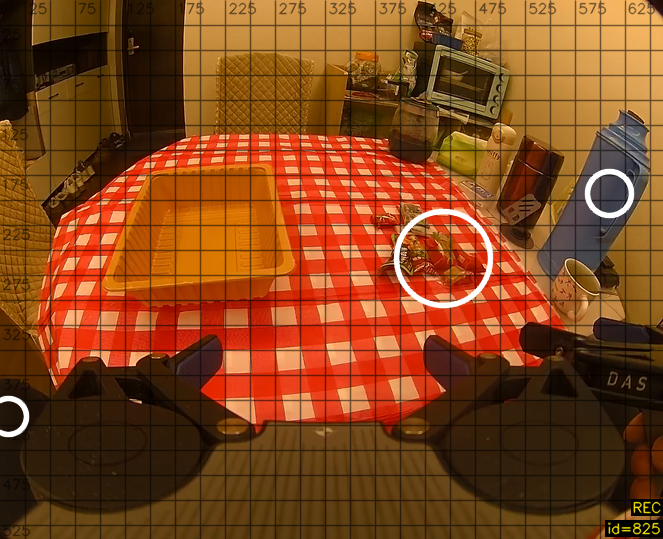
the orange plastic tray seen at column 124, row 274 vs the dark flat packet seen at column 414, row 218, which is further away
The dark flat packet
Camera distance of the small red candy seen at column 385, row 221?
51.7 cm
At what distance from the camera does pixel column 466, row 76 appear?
121.3 cm
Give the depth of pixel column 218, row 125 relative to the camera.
125.4 cm
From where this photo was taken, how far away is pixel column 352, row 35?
126.8 cm
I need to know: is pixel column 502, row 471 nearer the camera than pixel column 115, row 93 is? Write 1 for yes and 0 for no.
1
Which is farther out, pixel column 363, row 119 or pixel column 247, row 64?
Pixel column 363, row 119
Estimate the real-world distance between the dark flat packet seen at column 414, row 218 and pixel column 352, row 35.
131.0 cm
